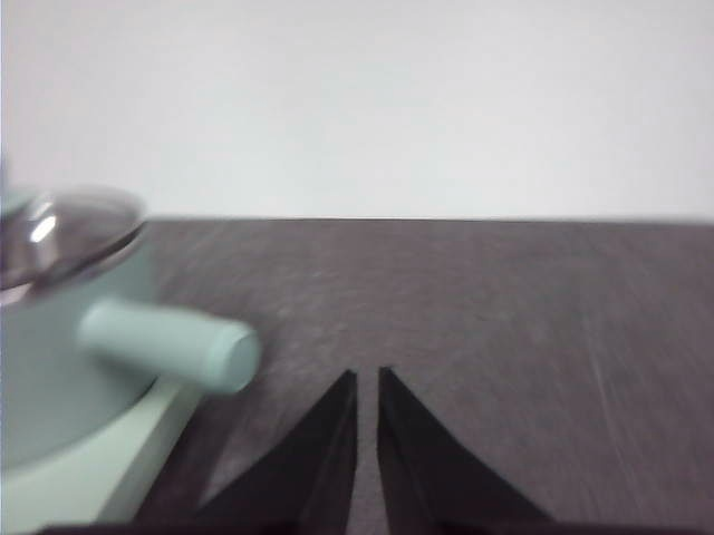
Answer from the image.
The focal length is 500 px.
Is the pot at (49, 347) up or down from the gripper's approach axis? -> It's down in the gripper's frame.
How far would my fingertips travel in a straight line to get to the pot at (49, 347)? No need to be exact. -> Estimated at 19 cm.
